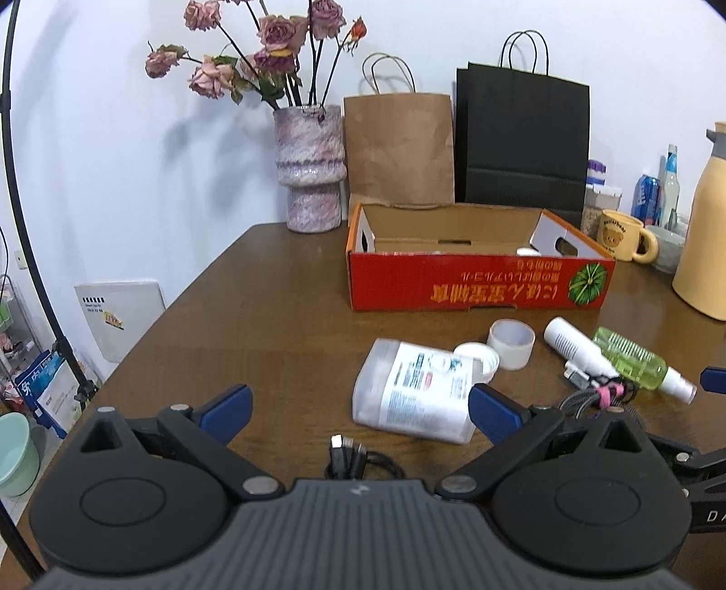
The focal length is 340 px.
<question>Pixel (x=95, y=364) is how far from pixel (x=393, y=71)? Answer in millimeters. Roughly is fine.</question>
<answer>1446mm</answer>
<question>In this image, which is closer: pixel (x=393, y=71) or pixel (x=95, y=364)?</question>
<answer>pixel (x=393, y=71)</answer>
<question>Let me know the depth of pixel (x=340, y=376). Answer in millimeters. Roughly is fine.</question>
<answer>288mm</answer>
